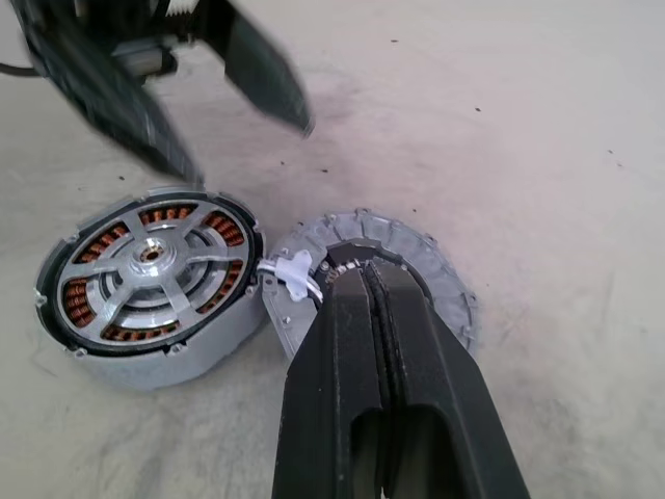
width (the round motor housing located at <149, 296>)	83 mm.
